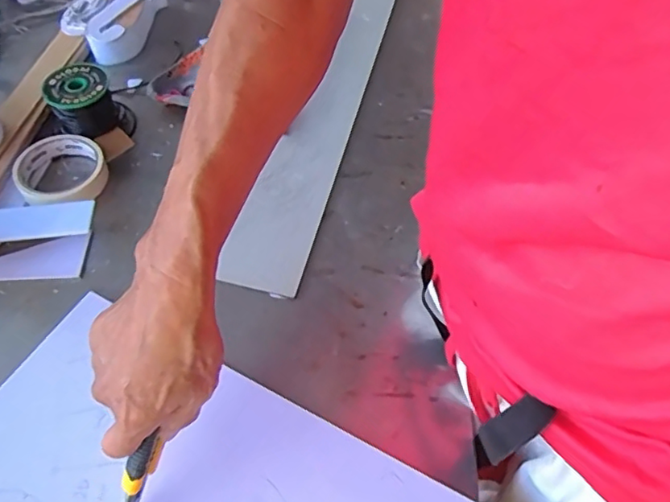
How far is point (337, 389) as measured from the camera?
47.8 centimetres

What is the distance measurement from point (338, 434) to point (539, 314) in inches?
8.45

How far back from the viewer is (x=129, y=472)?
0.390 metres

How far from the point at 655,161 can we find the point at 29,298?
51.2cm

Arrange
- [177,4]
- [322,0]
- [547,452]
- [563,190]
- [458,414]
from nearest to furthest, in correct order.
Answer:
1. [563,190]
2. [322,0]
3. [547,452]
4. [458,414]
5. [177,4]

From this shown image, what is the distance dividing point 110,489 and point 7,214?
287 mm

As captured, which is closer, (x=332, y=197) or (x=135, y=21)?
(x=332, y=197)

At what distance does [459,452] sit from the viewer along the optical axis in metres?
0.499

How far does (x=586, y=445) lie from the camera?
0.364 meters

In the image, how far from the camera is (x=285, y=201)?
1.878 feet

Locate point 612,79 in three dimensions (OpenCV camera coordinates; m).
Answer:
(0.101, -0.063, 0.208)

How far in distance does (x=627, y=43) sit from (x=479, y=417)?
0.335 meters

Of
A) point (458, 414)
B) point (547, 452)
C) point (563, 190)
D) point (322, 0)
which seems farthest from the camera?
point (458, 414)

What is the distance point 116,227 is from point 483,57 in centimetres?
42.4

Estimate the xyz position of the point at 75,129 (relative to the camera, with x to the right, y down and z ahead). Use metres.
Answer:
(-0.289, -0.136, 0.611)

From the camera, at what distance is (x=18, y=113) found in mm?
618

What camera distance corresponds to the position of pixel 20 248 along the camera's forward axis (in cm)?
54.4

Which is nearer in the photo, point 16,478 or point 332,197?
point 16,478

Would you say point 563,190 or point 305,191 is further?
point 305,191

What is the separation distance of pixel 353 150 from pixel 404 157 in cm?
5.7

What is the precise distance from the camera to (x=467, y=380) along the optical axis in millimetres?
459

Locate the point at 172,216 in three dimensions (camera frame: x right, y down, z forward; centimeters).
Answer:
(-9.6, -2.1, 33.2)

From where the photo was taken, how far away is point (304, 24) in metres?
0.344
